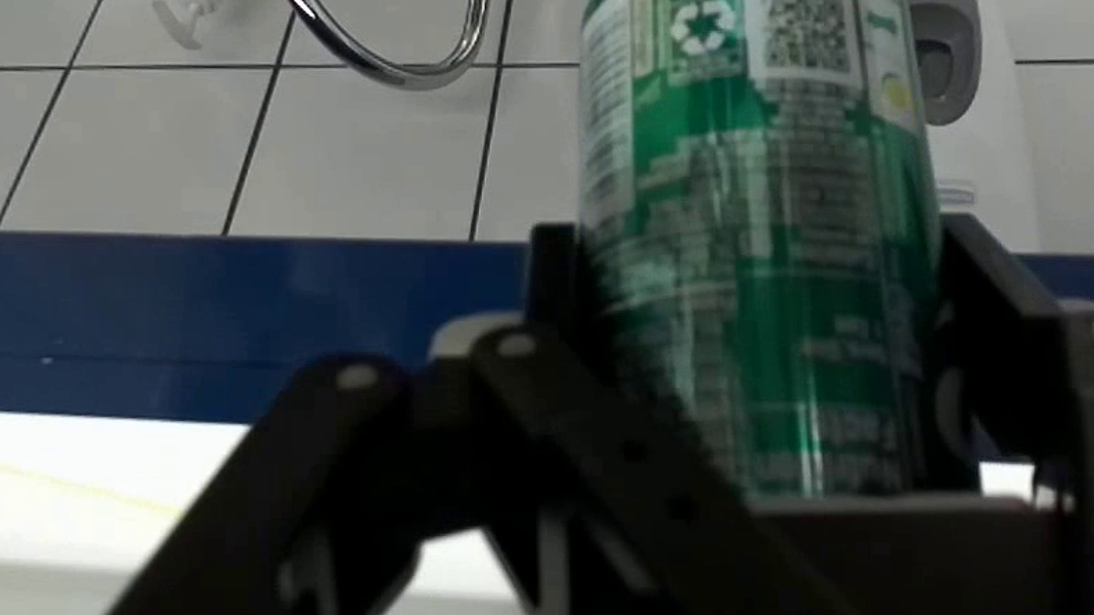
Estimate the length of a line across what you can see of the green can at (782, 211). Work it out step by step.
Real size ~ 5.2 cm
Endpoints: (580, 211), (936, 211)
Size in pixels = 936 - 580 = 356 px
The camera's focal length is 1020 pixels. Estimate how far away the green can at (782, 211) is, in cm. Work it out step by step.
Distance = focal length * real size / size in pixels = 1020 * 5.2 / 356 = 14.9 cm
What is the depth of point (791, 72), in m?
0.145
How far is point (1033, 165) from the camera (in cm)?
73.8
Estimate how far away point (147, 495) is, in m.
0.430
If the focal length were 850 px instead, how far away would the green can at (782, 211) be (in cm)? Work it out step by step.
Distance = focal length * real size / size in pixels = 850 * 5.2 / 356 = 12.4 cm
